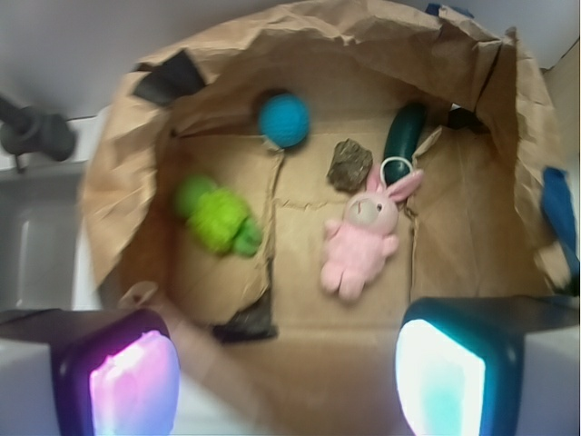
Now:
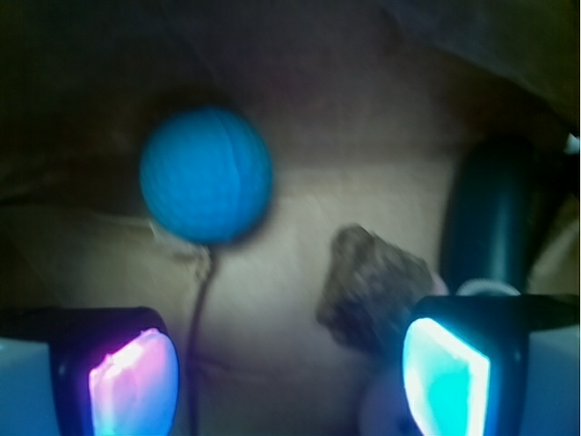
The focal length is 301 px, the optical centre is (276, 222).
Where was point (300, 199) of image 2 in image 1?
[321, 134]
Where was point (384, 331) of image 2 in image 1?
[353, 176]
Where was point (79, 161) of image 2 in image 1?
[225, 117]
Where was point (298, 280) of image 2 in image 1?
[320, 167]
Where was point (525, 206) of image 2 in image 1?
[418, 131]
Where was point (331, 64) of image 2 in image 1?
[333, 76]
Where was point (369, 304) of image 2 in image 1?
[346, 165]
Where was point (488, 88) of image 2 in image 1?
[400, 82]
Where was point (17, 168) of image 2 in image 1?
[198, 119]
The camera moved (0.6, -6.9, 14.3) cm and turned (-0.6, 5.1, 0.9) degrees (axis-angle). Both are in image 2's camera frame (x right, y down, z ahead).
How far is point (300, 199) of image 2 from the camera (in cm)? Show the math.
Match in image 1: (321, 134)
Lens distortion: small
Without the rotation = (321, 134) rotated by (0.6, -5.1, -0.9) degrees = (293, 131)
Shift in y = 131 - 199 = -68 px
Pixels from centre = 131 - 222 = -91 px
Depth = (focal length * move down - pixels from centre * move ahead) / shift = (301 * (-6.9) - (-91) * 14.3) / (-68) = (-2076.9 - (-1301.3)) / (-68) = -775.6 / (-68) = 11.4 cm
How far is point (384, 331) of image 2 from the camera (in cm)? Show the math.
Match in image 1: (353, 176)
Lens distortion: small
Without the rotation = (353, 176) rotated by (0.6, -5.1, -0.9) degrees = (324, 173)
Shift in y = 173 - 331 = -158 px
Pixels from centre = 173 - 222 = -49 px
Depth = (focal length * move down - pixels from centre * move ahead) / shift = (301 * (-6.9) - (-49) * 14.3) / (-158) = (-2076.9 - (-700.7)) / (-158) = -1376.2 / (-158) = 8.7 cm
